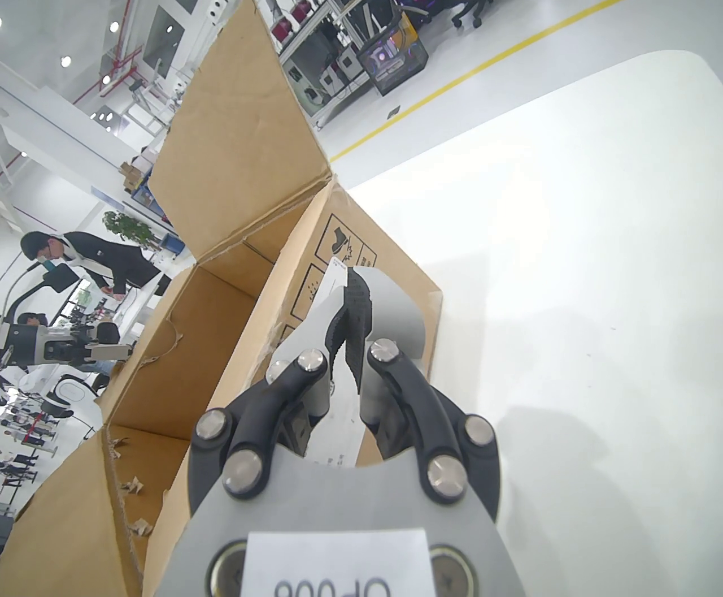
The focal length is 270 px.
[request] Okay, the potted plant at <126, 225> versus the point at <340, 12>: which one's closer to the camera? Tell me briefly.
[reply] That's the point at <340, 12>.
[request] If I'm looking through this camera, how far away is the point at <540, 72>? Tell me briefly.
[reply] 125.5 cm.
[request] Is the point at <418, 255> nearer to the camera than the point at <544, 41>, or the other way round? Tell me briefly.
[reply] The point at <418, 255>, by the look of it.
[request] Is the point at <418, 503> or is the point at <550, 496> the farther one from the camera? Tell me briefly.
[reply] The point at <550, 496> is further.
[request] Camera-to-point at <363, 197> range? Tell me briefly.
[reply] Estimated at 48.0 cm.
